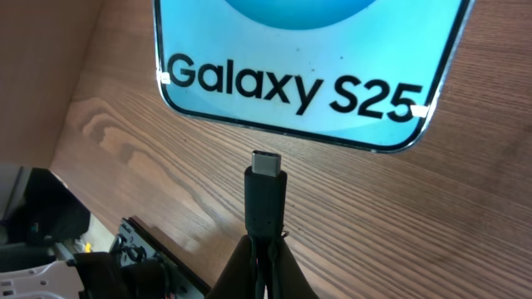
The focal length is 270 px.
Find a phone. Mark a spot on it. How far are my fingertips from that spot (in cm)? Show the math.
Where the fingertips would meet: at (262, 247), depth ≈ 9.5 cm
Phone: at (320, 70), depth ≈ 6.0 cm
Forward = object depth - fingertip depth = 6.0 - 9.5 = -3.5 cm
Right of the fingertips ≈ 1.3 cm
Down from the fingertips ≈ -5.2 cm
Distance = sqrt(forward^2 + right^2 + down^2) = sqrt((-3.5)^2 + 1.3^2 + (-5.2)^2) = 6.4 cm
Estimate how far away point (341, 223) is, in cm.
31.9
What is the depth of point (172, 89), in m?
0.073
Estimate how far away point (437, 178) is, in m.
0.276
